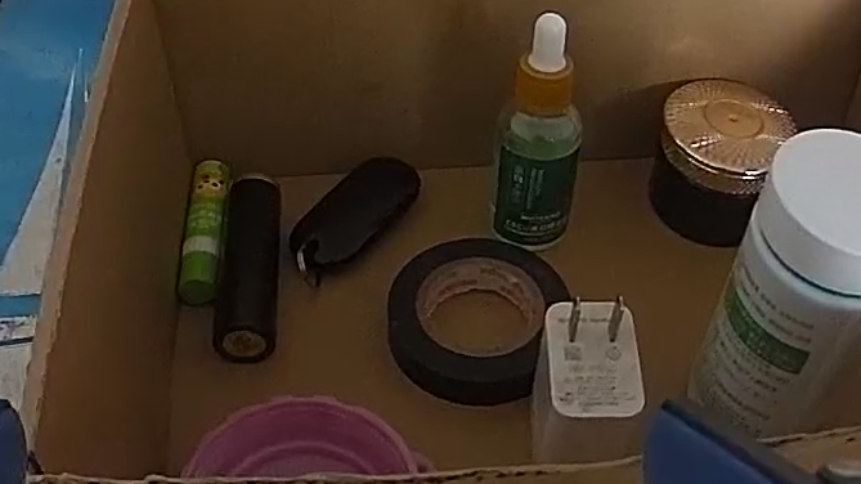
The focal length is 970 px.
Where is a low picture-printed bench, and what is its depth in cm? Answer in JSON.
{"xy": [0, 209], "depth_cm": 41.0}
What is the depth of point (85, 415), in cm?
22.9
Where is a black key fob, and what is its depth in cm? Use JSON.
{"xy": [357, 215], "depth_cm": 38.0}
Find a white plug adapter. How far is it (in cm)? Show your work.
Position in the image: (588, 372)
Opposite edges: (535, 380), (642, 383)
Apparent size = √((642 - 535)² + (383 - 380)²) = 107 px
Real size ≈ 3.2 cm
Depth = focal length · real size / apparent size = 970 · 3.2 / 107 = 29.0 cm
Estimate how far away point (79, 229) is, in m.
0.24
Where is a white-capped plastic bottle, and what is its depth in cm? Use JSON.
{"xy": [817, 286], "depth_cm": 24.3}
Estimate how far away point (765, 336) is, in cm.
26.5
